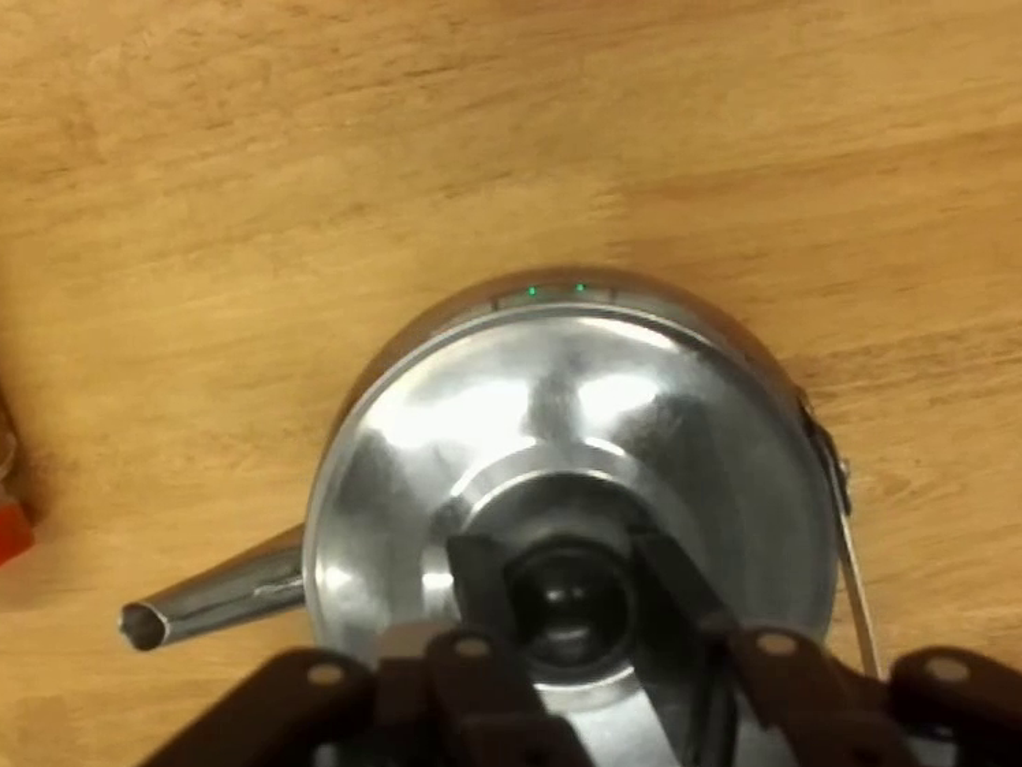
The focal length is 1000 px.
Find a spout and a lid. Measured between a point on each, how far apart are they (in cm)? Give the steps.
Spout: pixel (252, 585), depth ~ 23.5 cm
Lid: pixel (574, 421), depth ~ 17.5 cm
Difference across the image ~ 7.3 cm
Depth difference = 23.5 - 17.5 = 6.0 cm
Total distance = sqrt(difference across the image**2 + depth difference**2) = sqrt(7.3**2 + 6.0**2) = 9.4 cm
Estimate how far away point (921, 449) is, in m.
0.257
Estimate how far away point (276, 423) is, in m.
0.285
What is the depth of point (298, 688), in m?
0.115
